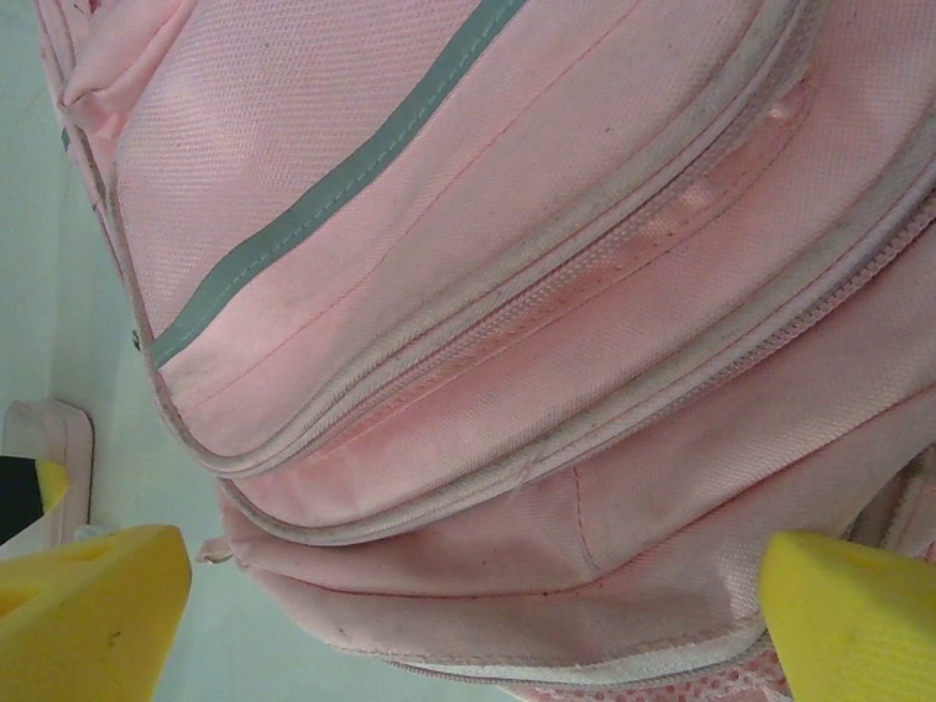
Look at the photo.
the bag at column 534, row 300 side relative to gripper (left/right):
Right
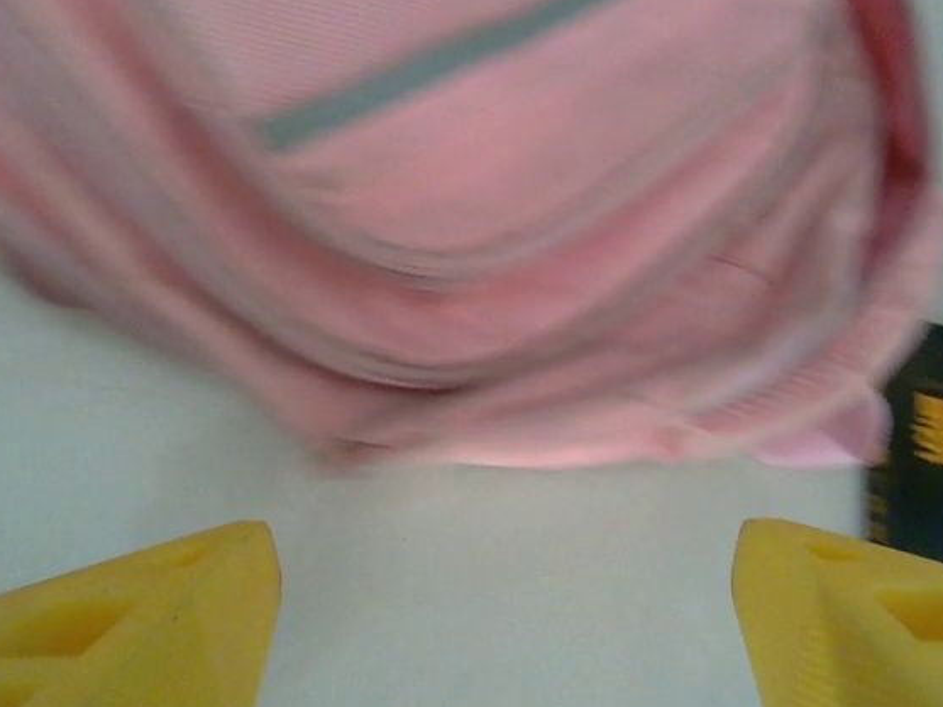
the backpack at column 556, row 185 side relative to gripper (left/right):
Right
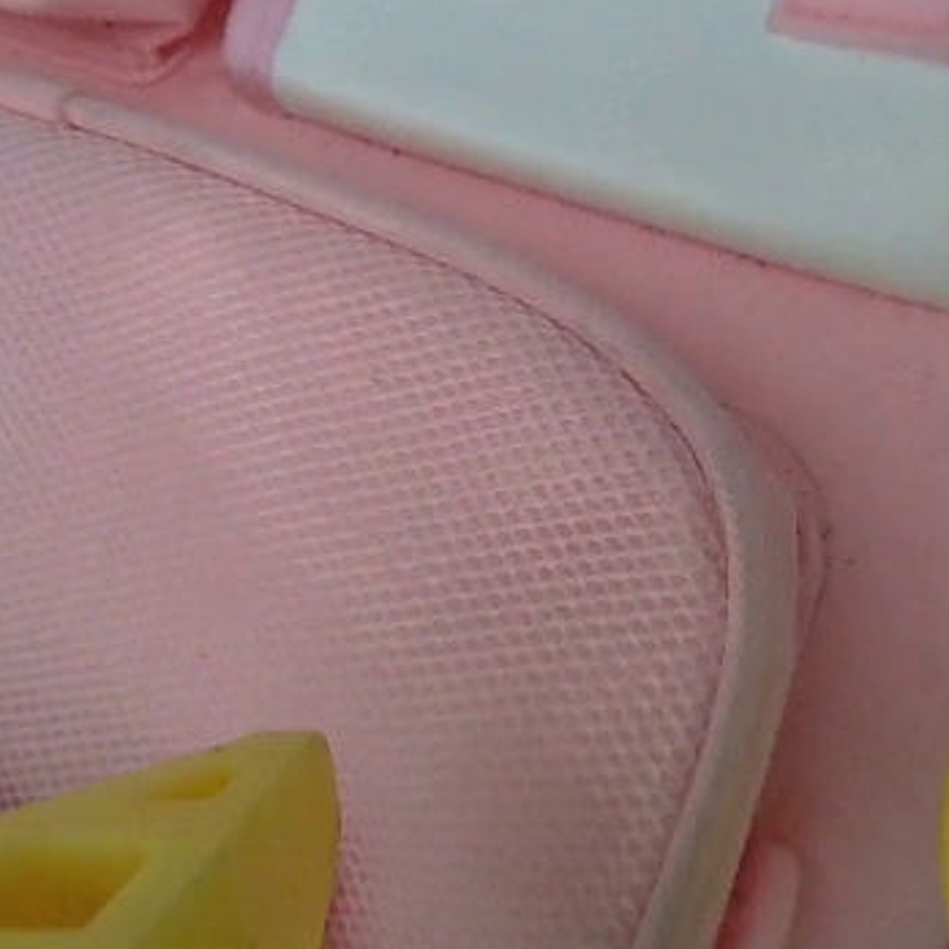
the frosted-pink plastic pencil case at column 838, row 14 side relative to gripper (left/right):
Right
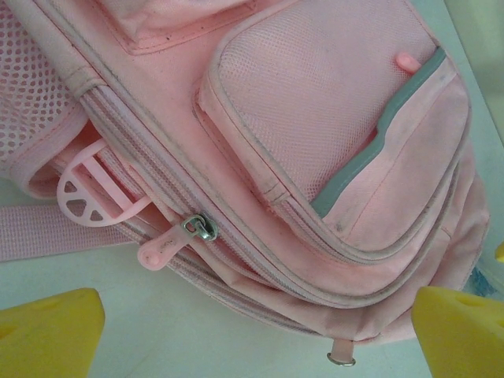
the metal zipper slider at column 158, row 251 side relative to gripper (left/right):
Left
